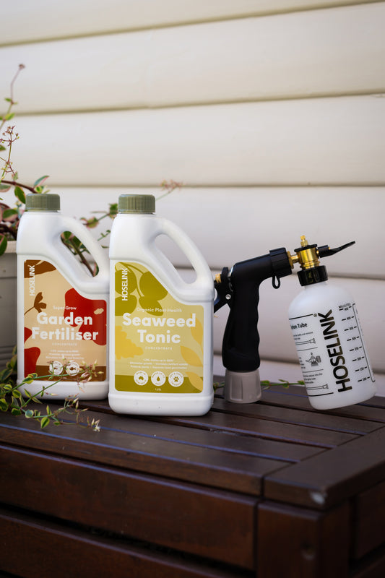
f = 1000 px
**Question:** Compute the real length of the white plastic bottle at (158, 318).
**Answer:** 0.253 meters

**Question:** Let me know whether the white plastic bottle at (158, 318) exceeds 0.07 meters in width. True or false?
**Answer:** True

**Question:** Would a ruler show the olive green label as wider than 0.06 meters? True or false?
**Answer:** True

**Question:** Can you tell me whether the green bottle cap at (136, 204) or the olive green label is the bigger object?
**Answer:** The olive green label

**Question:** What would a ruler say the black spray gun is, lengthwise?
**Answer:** 0.219 meters

